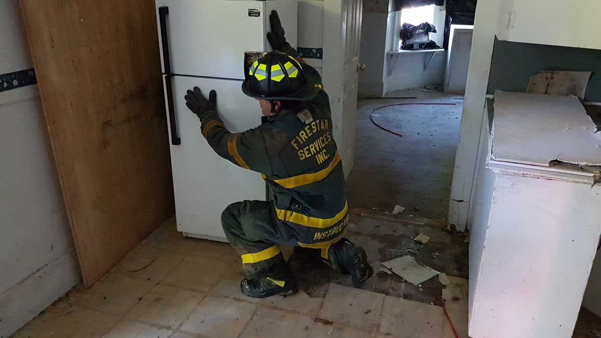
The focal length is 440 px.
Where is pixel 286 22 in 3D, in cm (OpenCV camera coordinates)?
(-8, -81, 242)

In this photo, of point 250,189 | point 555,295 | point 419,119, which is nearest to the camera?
point 555,295

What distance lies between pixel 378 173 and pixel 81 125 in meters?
2.48

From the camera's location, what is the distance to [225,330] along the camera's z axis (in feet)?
6.64

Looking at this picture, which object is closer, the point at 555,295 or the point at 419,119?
the point at 555,295

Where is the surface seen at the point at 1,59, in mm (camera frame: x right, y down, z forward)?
(-1227, -448, 1792)

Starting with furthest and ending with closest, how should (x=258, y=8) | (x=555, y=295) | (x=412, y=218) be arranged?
(x=412, y=218) → (x=258, y=8) → (x=555, y=295)

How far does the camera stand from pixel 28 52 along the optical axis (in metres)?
1.90

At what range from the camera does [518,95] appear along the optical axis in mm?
2299

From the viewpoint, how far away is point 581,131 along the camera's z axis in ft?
5.70

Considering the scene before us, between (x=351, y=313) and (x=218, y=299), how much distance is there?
68cm

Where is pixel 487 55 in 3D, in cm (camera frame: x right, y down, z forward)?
(104, -63, 243)

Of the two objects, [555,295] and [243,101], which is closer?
[555,295]

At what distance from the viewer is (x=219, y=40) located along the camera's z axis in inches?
86.5

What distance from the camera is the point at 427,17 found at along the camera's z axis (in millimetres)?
7008

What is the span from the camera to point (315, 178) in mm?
2025

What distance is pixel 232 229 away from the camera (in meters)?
2.28

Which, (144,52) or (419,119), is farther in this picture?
(419,119)

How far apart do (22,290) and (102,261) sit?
0.42 metres

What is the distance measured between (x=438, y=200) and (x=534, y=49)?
137cm

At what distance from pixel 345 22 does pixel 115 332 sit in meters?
2.17

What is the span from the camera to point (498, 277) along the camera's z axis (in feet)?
5.71

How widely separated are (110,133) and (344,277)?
1480 millimetres
